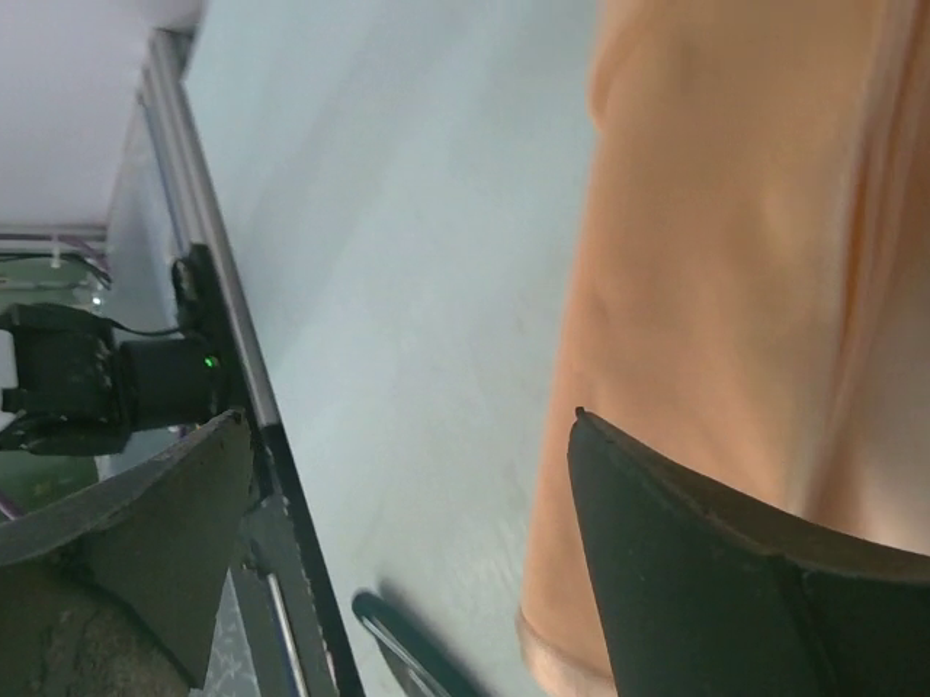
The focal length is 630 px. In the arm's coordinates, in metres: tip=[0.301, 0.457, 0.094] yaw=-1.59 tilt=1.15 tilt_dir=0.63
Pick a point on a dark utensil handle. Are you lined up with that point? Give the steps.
Dark utensil handle: at (411, 646)
Going straight down, the gripper lands at: (602, 393)
Error right in the image ≈ -0.100 m
Error up in the image ≈ -0.128 m
Image right, in the arm's axes = (cos(yaw), sin(yaw)) = (cos(-1.59), sin(-1.59)) = (-0.019, -1.000)
Image up, in the arm's axes = (-sin(yaw), cos(yaw)) = (1.000, -0.019)
Move = error right × image right + error up × image up = -0.100 × (-0.019, -1.000) + (-0.128) × (1.000, -0.019) = (-0.126, 0.102) m
Target = tip + move = (0.301, 0.457) + (-0.126, 0.102) = (0.175, 0.559) m
Distance to move = √((-0.126)² + 0.102²) = 0.162 m
Lined up (within 0.02 m)? 0.162 ≥ 0.02, so no
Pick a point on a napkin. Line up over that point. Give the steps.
Napkin: at (782, 262)
Going straight down, the gripper lands at: (602, 393)
Error right in the image ≈ 0.049 m
Error up in the image ≈ 0.038 m
Image right, in the arm's axes = (cos(yaw), sin(yaw)) = (cos(-1.59), sin(-1.59)) = (-0.019, -1.000)
Image up, in the arm's axes = (-sin(yaw), cos(yaw)) = (1.000, -0.019)
Move = error right × image right + error up × image up = 0.049 × (-0.019, -1.000) + 0.038 × (1.000, -0.019) = (0.037, -0.050) m
Target = tip + move = (0.301, 0.457) + (0.037, -0.050) = (0.338, 0.407) m
Distance to move = √(0.037² + (-0.050)²) = 0.062 m
Lined up to begin with (within 0.02 m)? 0.062 ≥ 0.02, so no
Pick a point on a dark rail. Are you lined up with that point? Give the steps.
Dark rail: at (230, 349)
Going straight down, the gripper lands at: (602, 393)
Error right in the image ≈ -0.296 m
Error up in the image ≈ -0.005 m (as if seen from straight overhead; perspective puts the point's pixel above the landing spot)
Image right, in the arm's axes = (cos(yaw), sin(yaw)) = (cos(-1.59), sin(-1.59)) = (-0.019, -1.000)
Image up, in the arm's axes = (-sin(yaw), cos(yaw)) = (1.000, -0.019)
Move = error right × image right + error up × image up = -0.296 × (-0.019, -1.000) + (-0.005) × (1.000, -0.019) = (0.001, 0.296) m
Target = tip + move = (0.301, 0.457) + (0.001, 0.296) = (0.302, 0.753) m
Distance to move = √(0.001² + 0.296²) = 0.296 m
Lined up (within 0.02 m)? 0.296 ≥ 0.02, so no
